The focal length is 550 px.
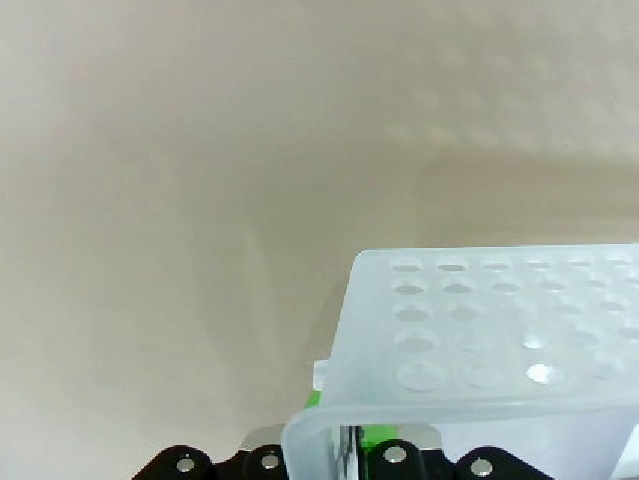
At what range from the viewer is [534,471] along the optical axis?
0.090 metres

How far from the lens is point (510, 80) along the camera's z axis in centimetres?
14.1

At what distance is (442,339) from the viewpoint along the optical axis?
4.22 inches

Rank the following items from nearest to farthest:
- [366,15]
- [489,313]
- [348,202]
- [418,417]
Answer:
1. [418,417]
2. [489,313]
3. [366,15]
4. [348,202]

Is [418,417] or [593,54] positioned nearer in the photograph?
[418,417]

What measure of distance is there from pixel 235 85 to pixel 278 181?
0.032 meters

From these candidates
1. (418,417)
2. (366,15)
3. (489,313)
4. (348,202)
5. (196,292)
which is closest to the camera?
(418,417)

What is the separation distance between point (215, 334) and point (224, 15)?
11.2 centimetres

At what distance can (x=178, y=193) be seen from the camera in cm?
17.2

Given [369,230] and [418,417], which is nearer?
[418,417]

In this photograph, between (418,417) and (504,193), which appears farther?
(504,193)

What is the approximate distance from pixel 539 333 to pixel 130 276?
14.2 cm

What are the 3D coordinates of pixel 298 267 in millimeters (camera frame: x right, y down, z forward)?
(-7, 9, 178)

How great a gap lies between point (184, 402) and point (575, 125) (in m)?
0.181

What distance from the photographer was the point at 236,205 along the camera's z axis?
171 mm

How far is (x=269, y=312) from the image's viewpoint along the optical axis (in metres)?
0.187

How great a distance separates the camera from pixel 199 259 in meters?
0.182

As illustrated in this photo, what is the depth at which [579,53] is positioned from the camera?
0.439 ft

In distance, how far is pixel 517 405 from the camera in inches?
3.53

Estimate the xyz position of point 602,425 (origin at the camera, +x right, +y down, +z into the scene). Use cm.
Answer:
(11.2, 7.4, 18.9)

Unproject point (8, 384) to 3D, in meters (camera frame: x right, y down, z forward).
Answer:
(-0.157, 0.073, 0.237)

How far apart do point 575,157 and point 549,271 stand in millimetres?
43

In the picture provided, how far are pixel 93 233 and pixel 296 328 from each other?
0.264 ft
